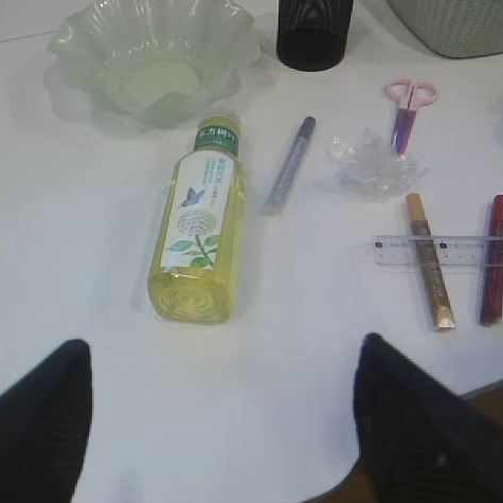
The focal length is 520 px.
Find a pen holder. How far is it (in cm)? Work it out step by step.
Location: (312, 25)
Endpoints: (277, 35), (346, 35)
Apparent size = 346 - 277 = 69 px
Physical size ≈ 7.5 cm
Distance from the camera = focal length × physical size / apparent size = 520 × 7.5 / 69 = 56.5 cm
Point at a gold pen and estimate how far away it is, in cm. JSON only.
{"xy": [435, 288], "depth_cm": 39.5}
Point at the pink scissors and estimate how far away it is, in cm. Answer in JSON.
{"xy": [418, 94], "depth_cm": 55.7}
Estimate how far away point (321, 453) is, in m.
0.34
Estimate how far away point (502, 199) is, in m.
0.45
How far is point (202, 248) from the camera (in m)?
0.36
